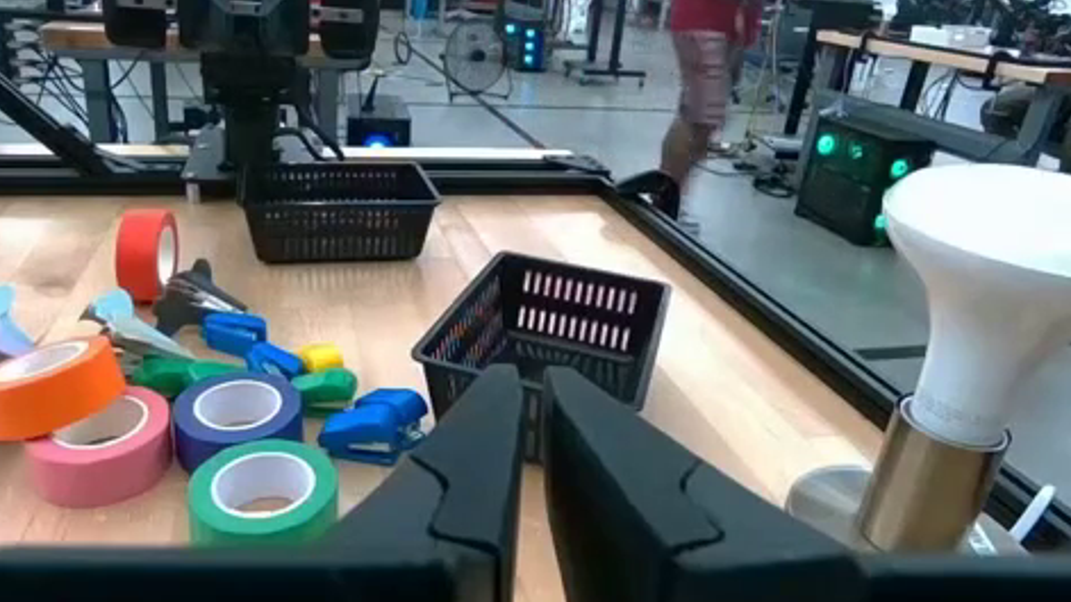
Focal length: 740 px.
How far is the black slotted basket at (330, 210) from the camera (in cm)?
55.8
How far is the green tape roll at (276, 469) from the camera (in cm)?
30.0
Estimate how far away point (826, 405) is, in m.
0.45
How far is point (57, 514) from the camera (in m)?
0.31
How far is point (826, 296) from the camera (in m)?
2.65
